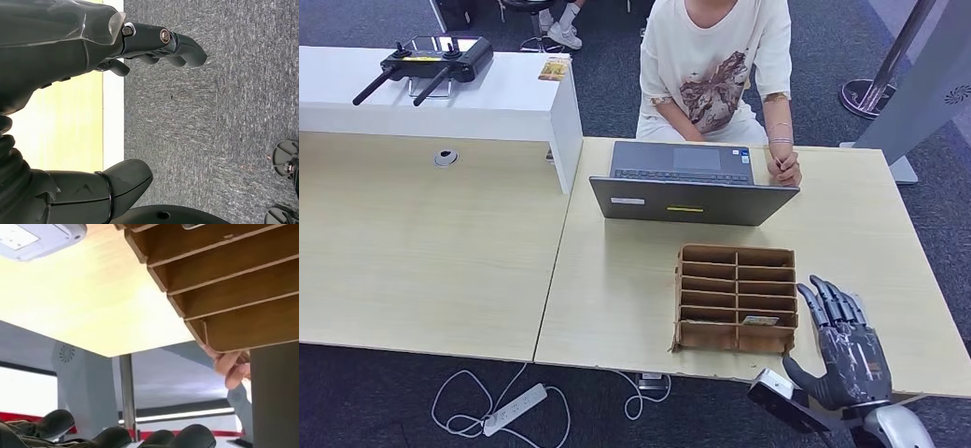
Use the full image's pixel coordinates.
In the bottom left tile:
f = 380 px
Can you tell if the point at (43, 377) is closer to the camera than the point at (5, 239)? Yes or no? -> no
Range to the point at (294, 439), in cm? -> 28.7
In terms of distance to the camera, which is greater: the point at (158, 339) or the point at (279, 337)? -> point at (158, 339)
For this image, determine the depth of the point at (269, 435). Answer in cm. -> 29.5
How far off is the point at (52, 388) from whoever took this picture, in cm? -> 410.8
